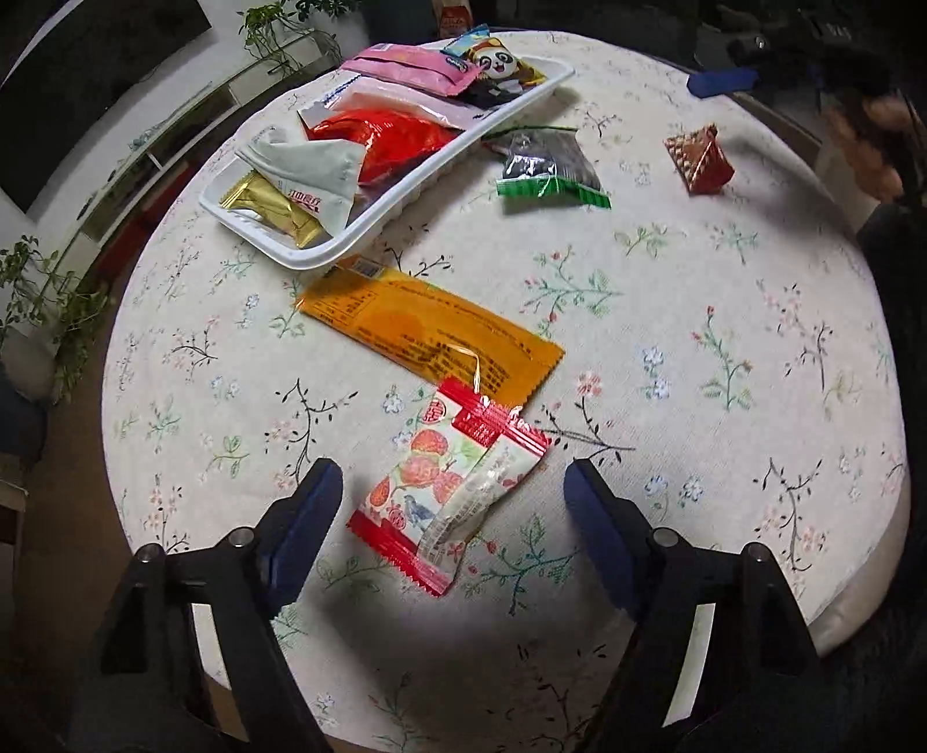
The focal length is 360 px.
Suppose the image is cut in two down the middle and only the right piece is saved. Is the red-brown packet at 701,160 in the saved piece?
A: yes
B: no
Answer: A
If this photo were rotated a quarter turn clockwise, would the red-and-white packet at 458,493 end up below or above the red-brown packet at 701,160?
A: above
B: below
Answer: A
